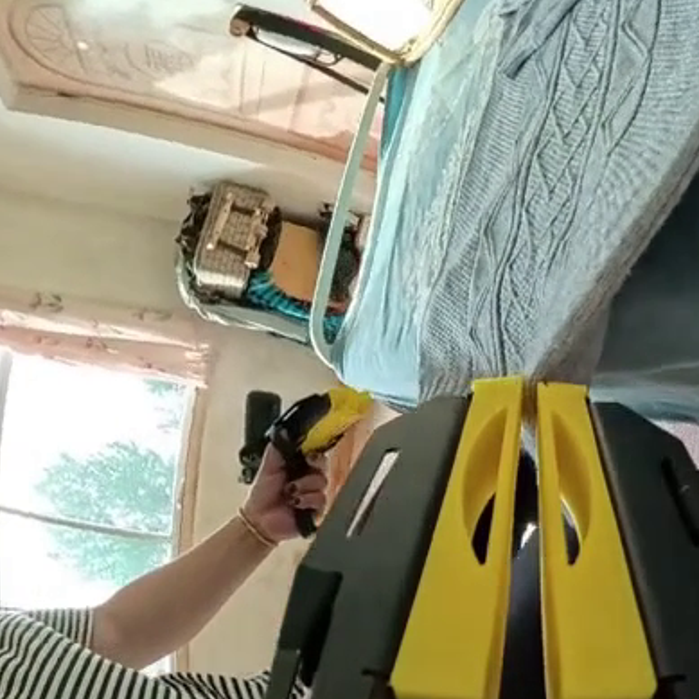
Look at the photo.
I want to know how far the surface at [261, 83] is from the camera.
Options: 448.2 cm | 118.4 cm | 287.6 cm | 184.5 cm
184.5 cm
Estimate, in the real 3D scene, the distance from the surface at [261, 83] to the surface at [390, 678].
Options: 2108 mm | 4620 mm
2108 mm
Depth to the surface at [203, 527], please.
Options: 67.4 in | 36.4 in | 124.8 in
124.8 in
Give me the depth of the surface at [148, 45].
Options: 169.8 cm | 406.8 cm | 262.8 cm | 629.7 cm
169.8 cm
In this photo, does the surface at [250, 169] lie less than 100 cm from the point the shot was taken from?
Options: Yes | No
No
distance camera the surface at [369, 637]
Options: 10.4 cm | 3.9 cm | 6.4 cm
6.4 cm
